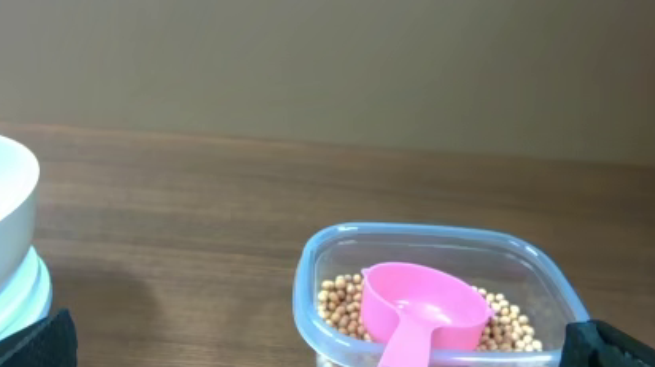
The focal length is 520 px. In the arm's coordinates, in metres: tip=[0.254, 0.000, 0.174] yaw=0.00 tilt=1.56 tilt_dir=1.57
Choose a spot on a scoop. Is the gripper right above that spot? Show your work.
Scoop: at (447, 307)
Going straight down, the gripper lands: below the picture
Offset right in the picture: about 0.085 m
Offset up in the picture: about 0.175 m
Picture right, in the arm's axes = (cos(yaw), sin(yaw)) = (cos(0.00), sin(0.00)) = (1.000, 0.000)
Picture up, in the arm's axes = (-sin(yaw), cos(yaw)) = (0.000, 1.000)
Move = offset right * picture right + offset up * picture up = 0.085 * (1.000, 0.000) + 0.175 * (0.000, 1.000) = (0.085, 0.175) m
Goal = tip + move = (0.254, 0.000) + (0.085, 0.175) = (0.339, 0.175) m
Length of the move = sqrt(0.085^2 + 0.175^2) = 0.195 m
Lined up (within 0.02 m)? 0.195 >= 0.02, so no
